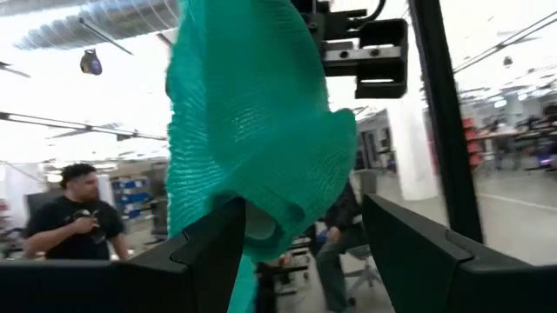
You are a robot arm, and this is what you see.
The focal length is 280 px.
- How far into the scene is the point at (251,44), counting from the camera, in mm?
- 126 mm
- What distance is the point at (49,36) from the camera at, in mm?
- 2068 mm
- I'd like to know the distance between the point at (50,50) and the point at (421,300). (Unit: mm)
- 2936 mm
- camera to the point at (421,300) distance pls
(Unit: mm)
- 71 mm
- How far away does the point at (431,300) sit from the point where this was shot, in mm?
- 67 mm
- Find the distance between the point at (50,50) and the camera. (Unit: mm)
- 2186 mm
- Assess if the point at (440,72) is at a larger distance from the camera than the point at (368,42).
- yes
